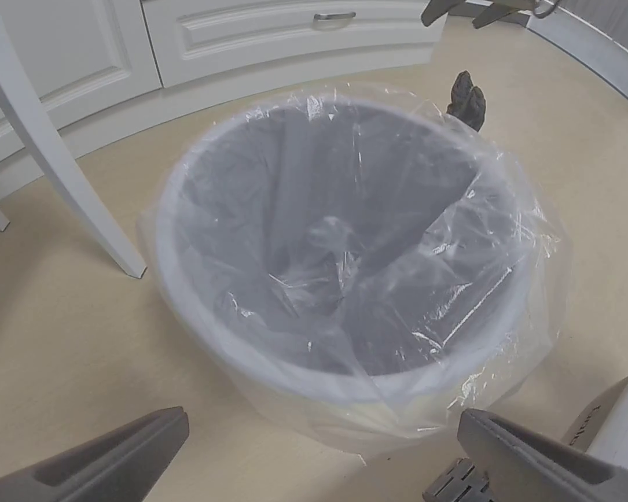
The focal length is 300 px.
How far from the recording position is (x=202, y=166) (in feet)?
0.637

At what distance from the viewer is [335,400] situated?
11.4cm

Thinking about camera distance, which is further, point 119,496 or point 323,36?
point 323,36

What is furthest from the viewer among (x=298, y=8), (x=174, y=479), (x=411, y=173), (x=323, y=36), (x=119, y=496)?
(x=323, y=36)

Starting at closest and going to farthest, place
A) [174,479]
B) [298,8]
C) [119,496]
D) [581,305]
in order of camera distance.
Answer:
[119,496] → [174,479] → [581,305] → [298,8]

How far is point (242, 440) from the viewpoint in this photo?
0.295 metres

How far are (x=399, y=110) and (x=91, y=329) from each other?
45.4 cm

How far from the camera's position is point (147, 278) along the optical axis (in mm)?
399

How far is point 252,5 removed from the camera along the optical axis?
1.600 feet

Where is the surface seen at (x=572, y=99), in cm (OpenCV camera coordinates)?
(107.6, -65.1, 93.0)

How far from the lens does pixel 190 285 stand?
0.138 m

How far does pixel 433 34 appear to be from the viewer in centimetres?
74.7

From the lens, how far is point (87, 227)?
29.6 cm

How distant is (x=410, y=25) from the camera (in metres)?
0.689

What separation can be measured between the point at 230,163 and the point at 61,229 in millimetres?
440

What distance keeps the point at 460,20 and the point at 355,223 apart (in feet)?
5.929

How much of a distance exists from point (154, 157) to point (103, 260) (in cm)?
23.7

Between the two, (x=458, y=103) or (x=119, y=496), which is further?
(x=458, y=103)

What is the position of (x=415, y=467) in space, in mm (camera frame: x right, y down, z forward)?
(116, 248, 283)

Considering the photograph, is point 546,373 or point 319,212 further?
point 546,373

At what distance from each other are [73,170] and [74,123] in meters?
0.380

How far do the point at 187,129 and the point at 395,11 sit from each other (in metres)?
0.592

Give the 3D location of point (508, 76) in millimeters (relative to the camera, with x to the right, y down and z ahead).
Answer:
(728, -670, 918)
